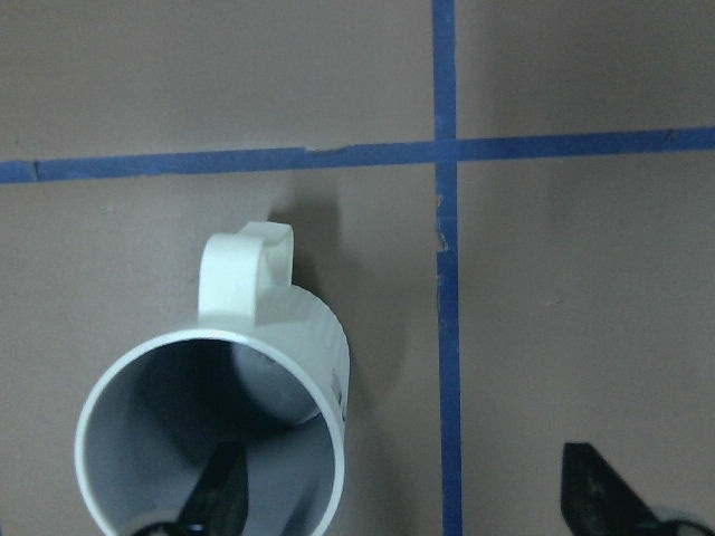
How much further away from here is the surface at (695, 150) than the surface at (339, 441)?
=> 7.6 cm.
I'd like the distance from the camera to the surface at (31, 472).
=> 26.5 cm.
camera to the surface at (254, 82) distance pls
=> 23.2 cm.
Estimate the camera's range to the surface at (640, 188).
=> 23.6 cm.
